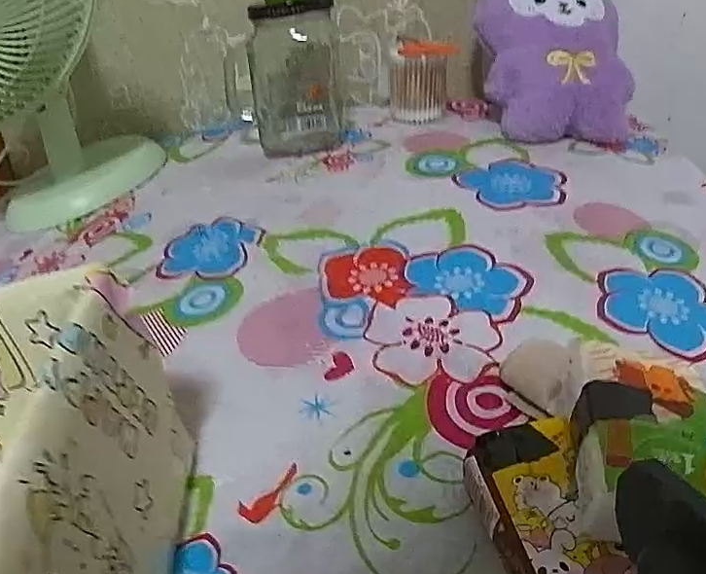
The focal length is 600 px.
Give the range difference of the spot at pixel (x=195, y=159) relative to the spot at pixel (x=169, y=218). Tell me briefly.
by 4 in
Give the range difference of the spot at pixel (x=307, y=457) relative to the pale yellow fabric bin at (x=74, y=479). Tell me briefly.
by 4 in
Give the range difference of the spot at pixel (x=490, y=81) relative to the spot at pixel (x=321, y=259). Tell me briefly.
by 6 in
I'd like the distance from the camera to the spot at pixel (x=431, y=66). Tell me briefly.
Roughly 21 in from the viewpoint.
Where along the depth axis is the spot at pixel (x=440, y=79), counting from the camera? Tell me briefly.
I'd say 22 in.
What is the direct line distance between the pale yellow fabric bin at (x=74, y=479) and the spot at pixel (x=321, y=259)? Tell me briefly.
The distance is about 9 in.
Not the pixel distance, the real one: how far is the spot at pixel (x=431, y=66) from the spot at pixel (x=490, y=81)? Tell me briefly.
It's about 2 in.
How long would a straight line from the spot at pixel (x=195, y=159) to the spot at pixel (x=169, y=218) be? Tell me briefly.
Roughly 5 in.
